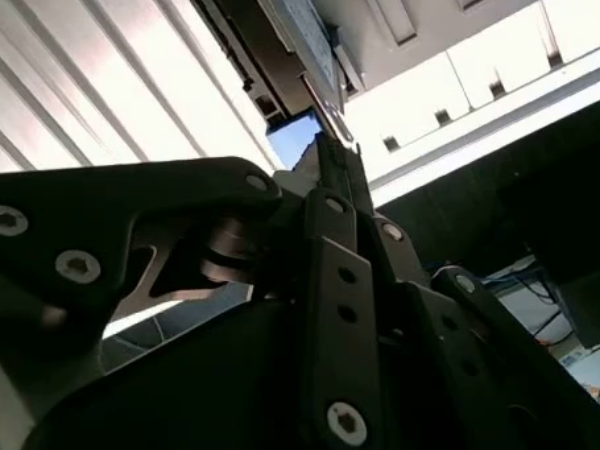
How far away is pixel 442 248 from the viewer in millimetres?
1399

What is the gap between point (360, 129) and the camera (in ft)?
1.19

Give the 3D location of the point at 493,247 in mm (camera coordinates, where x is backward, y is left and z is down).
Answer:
(-1329, -491, 56)

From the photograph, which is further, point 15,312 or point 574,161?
point 574,161

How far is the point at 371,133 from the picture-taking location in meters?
0.37

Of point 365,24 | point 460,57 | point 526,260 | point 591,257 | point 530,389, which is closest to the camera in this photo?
point 530,389

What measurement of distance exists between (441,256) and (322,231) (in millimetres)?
1360

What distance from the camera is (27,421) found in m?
0.07

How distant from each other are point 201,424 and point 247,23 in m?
0.15

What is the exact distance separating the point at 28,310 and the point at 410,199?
1287mm

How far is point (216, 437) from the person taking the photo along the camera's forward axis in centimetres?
6.4

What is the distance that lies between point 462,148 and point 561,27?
0.10m

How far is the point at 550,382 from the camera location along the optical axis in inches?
3.75

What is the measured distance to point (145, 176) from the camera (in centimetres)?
9.8

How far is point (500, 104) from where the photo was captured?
353mm

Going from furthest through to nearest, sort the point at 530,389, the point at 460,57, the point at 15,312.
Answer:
1. the point at 460,57
2. the point at 530,389
3. the point at 15,312

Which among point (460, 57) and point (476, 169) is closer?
point (460, 57)

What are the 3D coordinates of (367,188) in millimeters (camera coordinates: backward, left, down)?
(-142, -18, -10)

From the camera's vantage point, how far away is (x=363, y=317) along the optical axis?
0.09m

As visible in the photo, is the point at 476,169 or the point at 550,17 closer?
the point at 550,17

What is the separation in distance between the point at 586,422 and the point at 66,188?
0.10 metres

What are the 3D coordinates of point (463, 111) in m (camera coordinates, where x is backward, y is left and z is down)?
(-0.356, -0.112, -0.078)
